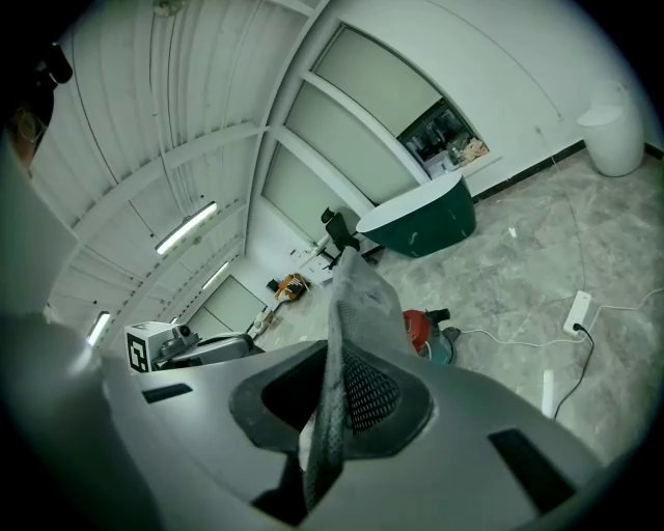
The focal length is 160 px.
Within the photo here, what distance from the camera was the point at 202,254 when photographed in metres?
3.54

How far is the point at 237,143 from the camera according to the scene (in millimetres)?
1853

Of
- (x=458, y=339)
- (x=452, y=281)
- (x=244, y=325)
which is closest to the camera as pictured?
(x=458, y=339)

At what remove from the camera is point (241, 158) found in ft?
7.25

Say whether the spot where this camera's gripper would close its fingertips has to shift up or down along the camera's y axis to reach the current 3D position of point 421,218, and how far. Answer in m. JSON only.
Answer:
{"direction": "up", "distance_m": 0.485}

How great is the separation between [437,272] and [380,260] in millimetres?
1149

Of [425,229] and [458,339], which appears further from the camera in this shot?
[425,229]

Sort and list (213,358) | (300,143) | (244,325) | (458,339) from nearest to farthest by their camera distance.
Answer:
(213,358) < (458,339) < (300,143) < (244,325)

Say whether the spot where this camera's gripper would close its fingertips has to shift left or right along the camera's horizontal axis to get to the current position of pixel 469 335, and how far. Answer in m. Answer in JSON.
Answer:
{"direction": "right", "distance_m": 0.819}

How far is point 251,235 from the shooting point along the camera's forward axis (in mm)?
4837

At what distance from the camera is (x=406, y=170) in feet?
5.68

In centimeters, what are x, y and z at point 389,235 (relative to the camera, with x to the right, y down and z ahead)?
(60.2, -32.2, 158.2)

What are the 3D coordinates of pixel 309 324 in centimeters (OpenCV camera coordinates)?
(-41.6, 106.1, 277.1)

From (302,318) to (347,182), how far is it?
2.78 m

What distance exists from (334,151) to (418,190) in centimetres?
132.7

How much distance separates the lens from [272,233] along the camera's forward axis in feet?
13.54

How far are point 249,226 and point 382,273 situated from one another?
4.24 metres

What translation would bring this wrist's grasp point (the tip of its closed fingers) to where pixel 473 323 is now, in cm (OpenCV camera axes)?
(87.1, 29.4, 63.1)

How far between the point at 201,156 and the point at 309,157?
1557 mm

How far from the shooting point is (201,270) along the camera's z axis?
13.043ft

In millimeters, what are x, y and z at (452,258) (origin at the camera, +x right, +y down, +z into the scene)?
(1097, -70, 1226)

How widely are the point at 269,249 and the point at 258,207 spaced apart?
1.59m

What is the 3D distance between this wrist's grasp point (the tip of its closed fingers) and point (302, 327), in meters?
3.07

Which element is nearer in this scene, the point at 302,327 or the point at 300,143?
the point at 300,143

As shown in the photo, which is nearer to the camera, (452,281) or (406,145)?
(452,281)

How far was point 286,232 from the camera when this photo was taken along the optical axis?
3757 millimetres

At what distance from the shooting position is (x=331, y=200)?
2.67 m
